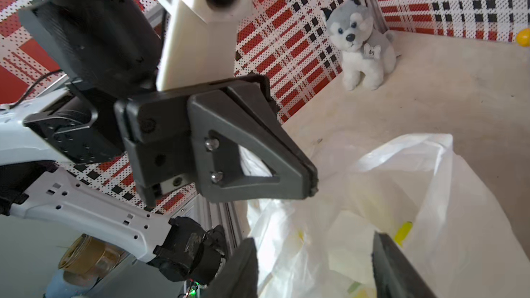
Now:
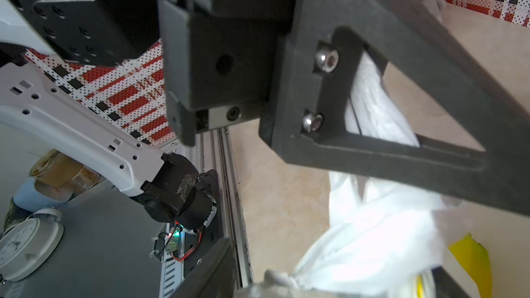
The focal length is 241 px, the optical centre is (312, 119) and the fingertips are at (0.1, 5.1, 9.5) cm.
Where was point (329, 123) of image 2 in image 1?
[231, 174]
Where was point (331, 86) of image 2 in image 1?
[224, 155]
